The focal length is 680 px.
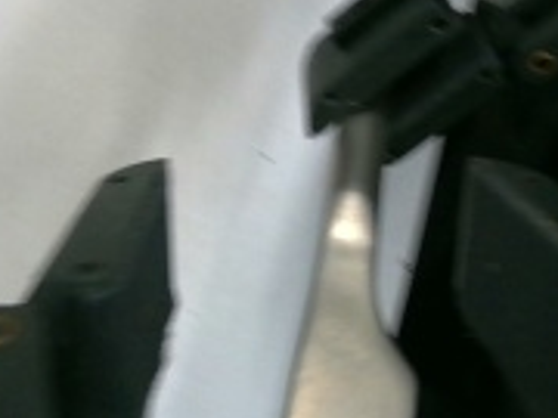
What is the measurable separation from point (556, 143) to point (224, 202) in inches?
6.06

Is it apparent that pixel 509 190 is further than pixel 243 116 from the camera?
No

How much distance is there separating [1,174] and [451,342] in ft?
0.606

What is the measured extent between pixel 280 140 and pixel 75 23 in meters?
0.077

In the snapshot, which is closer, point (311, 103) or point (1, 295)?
point (311, 103)

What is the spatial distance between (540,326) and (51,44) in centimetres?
17.5

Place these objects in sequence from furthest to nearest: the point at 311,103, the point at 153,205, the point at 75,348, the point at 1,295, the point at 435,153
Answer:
1. the point at 435,153
2. the point at 1,295
3. the point at 311,103
4. the point at 153,205
5. the point at 75,348

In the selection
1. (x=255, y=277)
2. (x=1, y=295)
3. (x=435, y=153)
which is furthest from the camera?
(x=435, y=153)

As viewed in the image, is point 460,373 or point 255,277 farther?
point 460,373

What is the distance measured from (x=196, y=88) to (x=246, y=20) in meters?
0.033

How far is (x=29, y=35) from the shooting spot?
20.8cm

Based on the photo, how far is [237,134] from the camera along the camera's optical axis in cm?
22.3

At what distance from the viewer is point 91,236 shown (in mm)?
84

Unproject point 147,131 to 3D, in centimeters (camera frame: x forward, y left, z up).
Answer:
(21.3, 4.2, 2.5)

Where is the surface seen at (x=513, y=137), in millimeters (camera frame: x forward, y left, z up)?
(278, -96, 30)

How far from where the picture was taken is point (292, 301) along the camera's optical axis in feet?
0.713

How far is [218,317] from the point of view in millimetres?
209

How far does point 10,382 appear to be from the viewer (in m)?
0.061

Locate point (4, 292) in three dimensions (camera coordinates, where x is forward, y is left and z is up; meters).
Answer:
(0.191, 0.078, -0.024)

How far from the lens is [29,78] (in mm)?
205

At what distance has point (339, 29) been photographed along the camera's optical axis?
6.00 inches

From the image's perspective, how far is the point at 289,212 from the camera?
223 mm

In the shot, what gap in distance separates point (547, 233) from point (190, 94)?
0.156m
